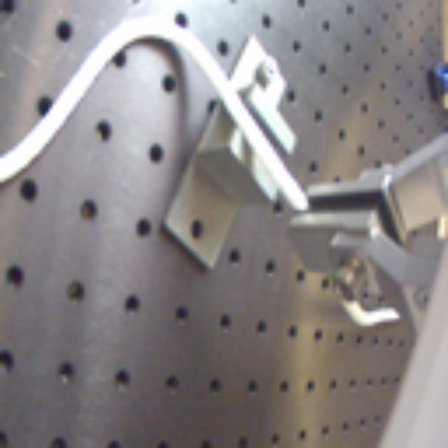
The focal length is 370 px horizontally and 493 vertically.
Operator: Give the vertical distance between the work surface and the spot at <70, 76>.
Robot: 0.0 centimeters
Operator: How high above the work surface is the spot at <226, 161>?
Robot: 2.1 centimeters
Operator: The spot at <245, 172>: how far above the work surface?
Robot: 2.7 centimeters
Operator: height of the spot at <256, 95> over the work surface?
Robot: 2.8 centimeters
